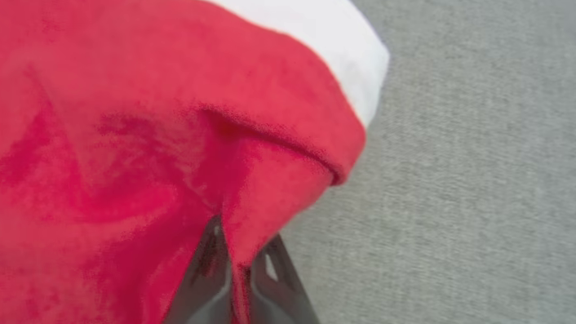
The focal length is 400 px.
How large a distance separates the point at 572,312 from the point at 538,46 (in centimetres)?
12.2

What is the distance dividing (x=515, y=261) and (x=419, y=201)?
4.0cm

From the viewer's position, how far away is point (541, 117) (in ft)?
0.616

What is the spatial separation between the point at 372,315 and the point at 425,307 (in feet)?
0.062

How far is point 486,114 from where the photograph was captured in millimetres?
181

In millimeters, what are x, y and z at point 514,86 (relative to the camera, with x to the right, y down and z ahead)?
(97, -32, 192)

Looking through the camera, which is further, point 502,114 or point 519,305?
point 502,114

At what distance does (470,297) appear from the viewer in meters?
0.144

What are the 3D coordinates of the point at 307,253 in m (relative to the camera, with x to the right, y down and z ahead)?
(0.006, 0.031, 0.136)

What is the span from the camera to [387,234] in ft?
0.479

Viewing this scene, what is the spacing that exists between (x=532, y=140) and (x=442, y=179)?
0.158ft

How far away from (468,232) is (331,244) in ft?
0.171

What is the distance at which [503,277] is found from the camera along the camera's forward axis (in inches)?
5.93

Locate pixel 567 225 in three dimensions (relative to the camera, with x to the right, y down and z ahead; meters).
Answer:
(0.106, 0.025, 0.167)

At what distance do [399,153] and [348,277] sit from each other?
5.3 centimetres

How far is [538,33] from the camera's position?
0.699 feet

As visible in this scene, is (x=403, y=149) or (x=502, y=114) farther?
(x=502, y=114)

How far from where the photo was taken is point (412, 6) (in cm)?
20.0

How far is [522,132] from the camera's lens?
18.1 cm

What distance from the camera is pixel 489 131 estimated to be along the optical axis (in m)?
0.177
